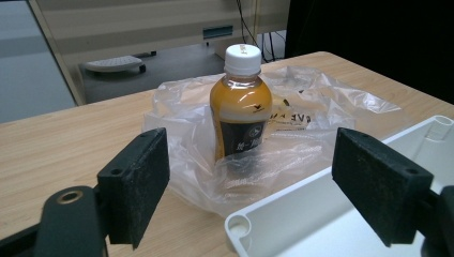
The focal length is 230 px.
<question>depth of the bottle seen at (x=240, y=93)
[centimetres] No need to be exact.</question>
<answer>About 20 centimetres from the camera.</answer>
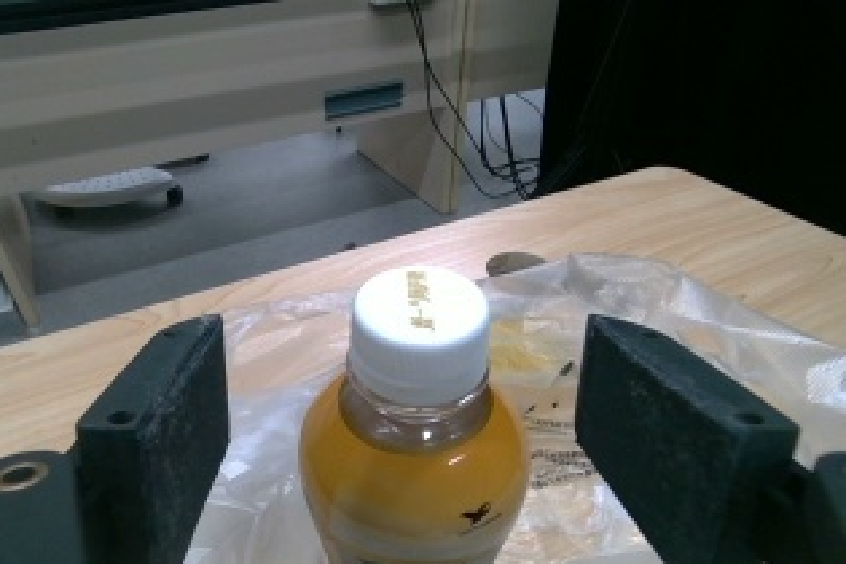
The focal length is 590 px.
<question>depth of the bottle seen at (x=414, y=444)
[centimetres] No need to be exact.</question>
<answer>About 13 centimetres from the camera.</answer>
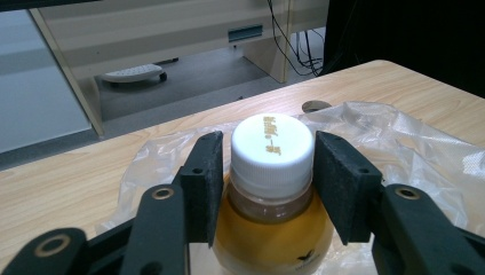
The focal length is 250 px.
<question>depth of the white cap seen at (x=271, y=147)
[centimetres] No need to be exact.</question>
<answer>About 7 centimetres from the camera.</answer>
